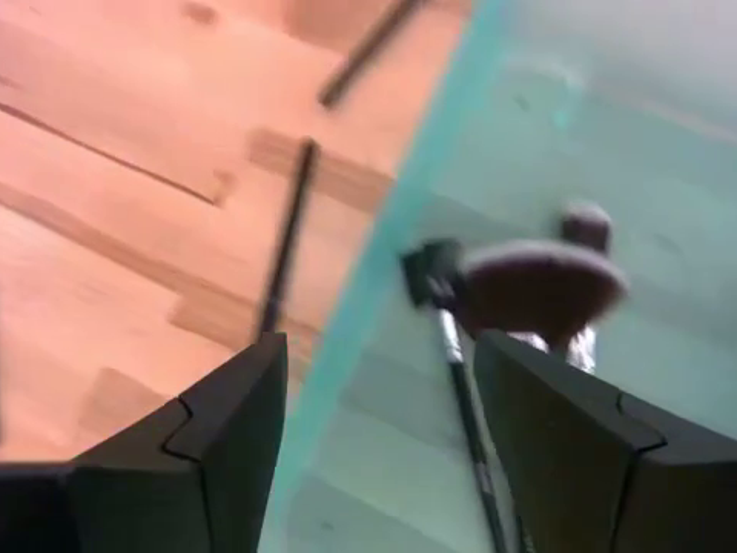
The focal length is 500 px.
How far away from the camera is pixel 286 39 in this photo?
0.23m

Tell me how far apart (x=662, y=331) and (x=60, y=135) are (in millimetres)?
288

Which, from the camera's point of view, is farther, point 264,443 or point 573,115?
point 573,115

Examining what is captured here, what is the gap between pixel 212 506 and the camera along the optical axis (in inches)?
2.44

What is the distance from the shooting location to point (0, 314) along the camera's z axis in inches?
9.16

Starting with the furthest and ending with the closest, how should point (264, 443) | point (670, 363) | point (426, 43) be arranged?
point (426, 43) > point (670, 363) > point (264, 443)

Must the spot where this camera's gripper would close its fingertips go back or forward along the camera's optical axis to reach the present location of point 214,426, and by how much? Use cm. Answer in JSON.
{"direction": "back", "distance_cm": 4.4}

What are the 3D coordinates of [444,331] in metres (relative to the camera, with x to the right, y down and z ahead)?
(0.032, 0.023, 0.212)

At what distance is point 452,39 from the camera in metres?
0.23

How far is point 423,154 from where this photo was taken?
22.1cm

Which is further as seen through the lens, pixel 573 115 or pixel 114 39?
pixel 114 39

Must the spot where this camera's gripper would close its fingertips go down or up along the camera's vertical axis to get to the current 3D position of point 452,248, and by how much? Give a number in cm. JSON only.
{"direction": "up", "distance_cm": 3.0}

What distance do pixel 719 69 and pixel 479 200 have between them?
0.11m

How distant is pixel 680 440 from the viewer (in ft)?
0.21

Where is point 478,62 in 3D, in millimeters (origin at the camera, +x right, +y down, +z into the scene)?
(48, -95, 223)

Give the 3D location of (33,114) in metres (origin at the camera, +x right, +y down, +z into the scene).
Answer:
(-0.169, -0.082, 0.242)

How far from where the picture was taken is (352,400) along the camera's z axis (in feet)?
0.70

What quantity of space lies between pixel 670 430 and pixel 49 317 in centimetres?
25.2

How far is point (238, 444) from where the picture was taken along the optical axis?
71 millimetres

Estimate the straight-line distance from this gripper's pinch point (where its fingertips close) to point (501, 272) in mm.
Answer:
103

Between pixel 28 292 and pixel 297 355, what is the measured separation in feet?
0.45

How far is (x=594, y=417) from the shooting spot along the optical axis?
0.07m

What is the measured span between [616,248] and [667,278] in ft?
0.07

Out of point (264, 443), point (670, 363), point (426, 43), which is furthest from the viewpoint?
point (426, 43)

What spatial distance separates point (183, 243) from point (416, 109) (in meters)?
0.12

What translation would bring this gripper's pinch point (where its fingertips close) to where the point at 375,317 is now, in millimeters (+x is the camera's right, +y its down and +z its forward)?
(-3, 0, 106)
